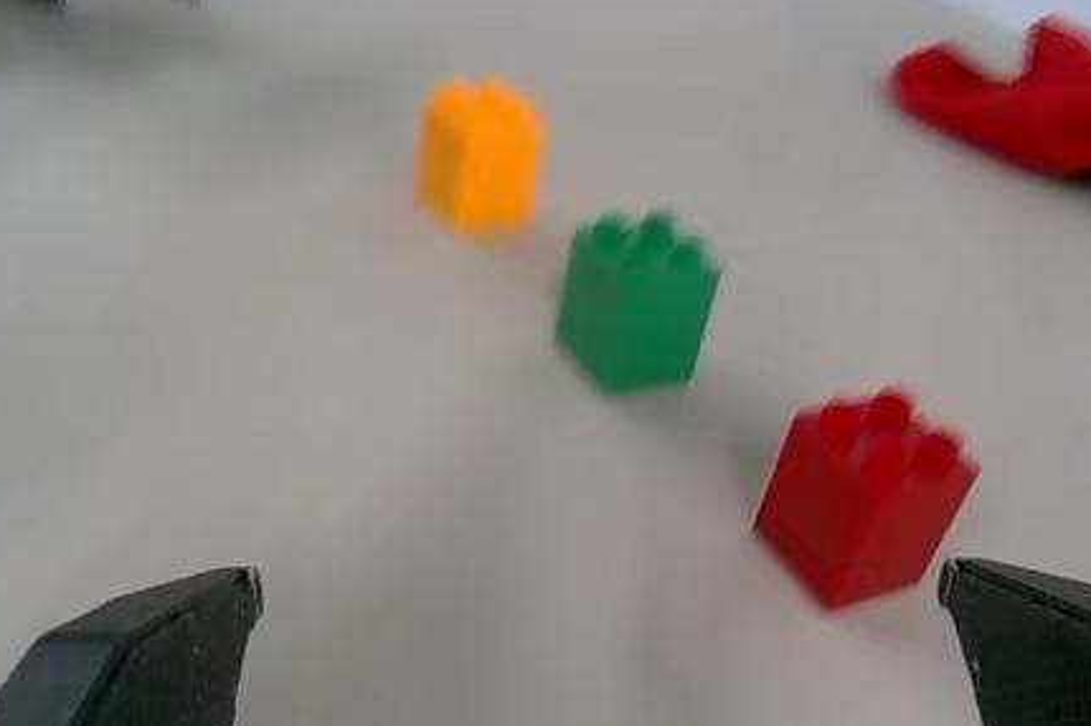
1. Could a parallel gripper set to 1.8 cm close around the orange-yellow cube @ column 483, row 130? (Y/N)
N
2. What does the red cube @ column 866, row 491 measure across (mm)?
About 40 mm.
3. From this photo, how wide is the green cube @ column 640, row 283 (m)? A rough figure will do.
Roughly 0.04 m.
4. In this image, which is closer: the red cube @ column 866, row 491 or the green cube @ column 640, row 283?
Closer: the red cube
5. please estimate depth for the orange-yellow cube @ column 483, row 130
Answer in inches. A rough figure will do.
12 in or so.
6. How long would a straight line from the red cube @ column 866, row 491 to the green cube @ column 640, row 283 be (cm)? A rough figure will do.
Roughly 9 cm.
